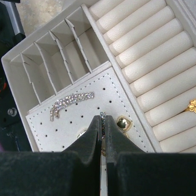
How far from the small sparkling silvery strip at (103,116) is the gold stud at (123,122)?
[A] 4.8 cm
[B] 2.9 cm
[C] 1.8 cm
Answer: [C] 1.8 cm
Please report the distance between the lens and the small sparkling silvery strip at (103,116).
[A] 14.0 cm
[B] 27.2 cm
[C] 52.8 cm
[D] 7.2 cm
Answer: [A] 14.0 cm
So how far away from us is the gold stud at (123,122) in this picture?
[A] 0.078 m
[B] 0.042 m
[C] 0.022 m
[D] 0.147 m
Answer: [D] 0.147 m
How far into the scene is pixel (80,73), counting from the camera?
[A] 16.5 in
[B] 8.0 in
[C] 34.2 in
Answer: [B] 8.0 in
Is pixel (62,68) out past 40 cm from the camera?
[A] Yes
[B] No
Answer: [B] No
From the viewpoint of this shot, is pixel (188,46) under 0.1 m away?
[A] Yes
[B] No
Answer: [B] No
